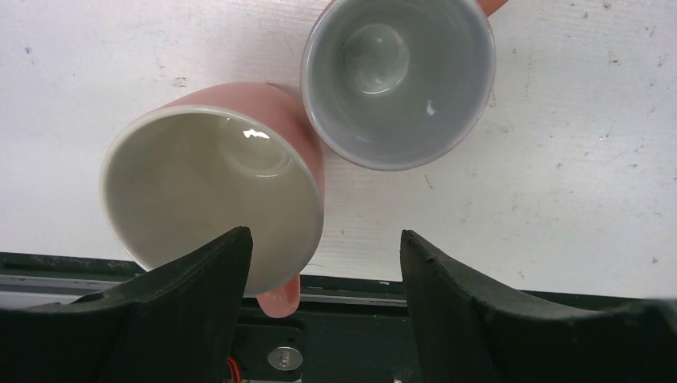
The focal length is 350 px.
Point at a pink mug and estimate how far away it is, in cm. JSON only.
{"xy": [212, 169], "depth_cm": 20.3}
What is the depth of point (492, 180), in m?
0.23
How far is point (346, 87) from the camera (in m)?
0.20
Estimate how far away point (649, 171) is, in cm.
23.1
